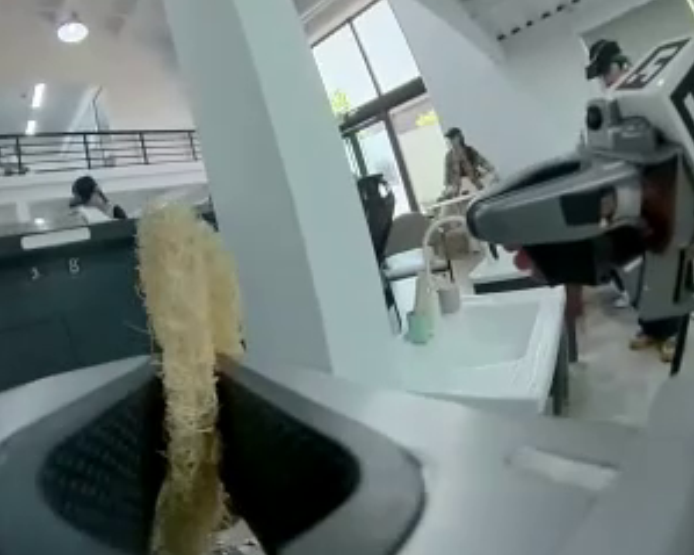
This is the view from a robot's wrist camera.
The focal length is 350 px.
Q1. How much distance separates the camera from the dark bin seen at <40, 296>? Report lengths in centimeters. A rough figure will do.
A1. It's roughly 48 centimeters from the lens.

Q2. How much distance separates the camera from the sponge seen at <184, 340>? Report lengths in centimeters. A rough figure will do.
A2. It's roughly 9 centimeters from the lens.

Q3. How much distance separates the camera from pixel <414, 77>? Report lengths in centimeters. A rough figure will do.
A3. It's roughly 536 centimeters from the lens.

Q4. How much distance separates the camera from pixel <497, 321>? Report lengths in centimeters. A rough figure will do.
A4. It's roughly 122 centimeters from the lens.

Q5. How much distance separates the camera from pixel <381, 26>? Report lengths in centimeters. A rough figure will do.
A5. It's roughly 521 centimeters from the lens.

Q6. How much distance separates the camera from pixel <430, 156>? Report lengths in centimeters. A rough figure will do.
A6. It's roughly 582 centimeters from the lens.

